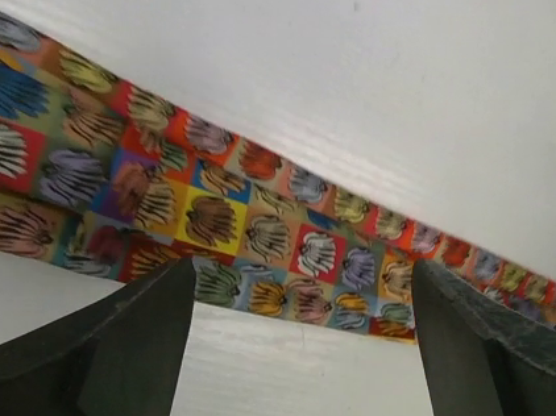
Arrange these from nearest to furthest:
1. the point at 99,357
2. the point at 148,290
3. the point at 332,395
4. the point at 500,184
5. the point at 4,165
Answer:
the point at 99,357 < the point at 148,290 < the point at 4,165 < the point at 332,395 < the point at 500,184

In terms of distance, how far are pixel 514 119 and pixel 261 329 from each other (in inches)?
6.46

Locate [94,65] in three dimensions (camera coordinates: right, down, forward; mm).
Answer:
(-59, -46, 173)

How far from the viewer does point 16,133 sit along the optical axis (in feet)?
0.530

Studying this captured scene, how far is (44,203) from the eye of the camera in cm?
17.2

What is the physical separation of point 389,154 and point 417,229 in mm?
39

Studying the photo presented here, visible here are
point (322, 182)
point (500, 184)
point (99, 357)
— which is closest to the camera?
point (99, 357)

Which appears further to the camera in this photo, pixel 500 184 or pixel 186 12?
pixel 500 184

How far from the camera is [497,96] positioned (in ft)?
0.810

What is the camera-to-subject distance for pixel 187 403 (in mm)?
209

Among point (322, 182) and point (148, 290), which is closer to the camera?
point (148, 290)

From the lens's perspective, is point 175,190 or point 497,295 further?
point 497,295

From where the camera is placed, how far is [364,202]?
224 mm

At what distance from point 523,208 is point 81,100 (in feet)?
0.724

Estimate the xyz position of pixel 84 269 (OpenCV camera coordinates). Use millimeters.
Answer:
(-66, 21, 183)

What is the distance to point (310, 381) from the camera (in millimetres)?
231

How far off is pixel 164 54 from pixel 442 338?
133 mm

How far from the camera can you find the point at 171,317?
130 millimetres

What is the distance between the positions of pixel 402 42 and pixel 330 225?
86 mm

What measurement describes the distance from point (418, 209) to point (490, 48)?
0.086m

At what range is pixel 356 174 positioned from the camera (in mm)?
222

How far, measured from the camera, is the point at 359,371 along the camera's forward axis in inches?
9.47

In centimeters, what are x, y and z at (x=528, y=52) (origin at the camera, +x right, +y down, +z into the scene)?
(12.7, -7.9, 25.0)
